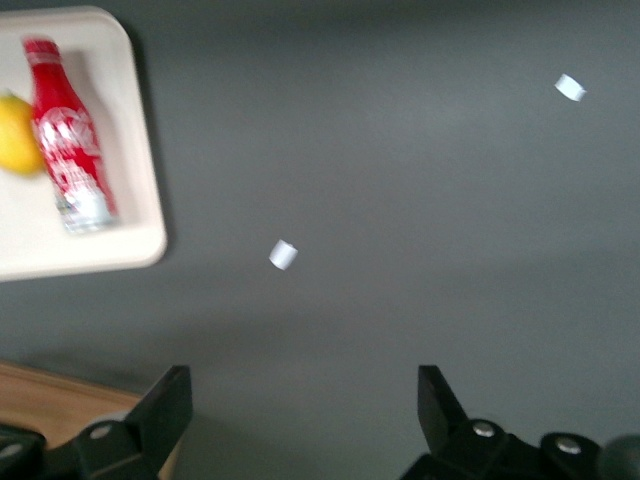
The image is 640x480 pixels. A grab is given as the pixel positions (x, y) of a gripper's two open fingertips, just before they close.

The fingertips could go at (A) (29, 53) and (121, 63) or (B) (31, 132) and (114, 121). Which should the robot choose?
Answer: B

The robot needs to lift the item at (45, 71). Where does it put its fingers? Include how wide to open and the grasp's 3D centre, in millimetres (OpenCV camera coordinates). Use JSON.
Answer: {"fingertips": [[39, 150], [115, 145]], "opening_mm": 79, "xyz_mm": [-255, -96, 394]}

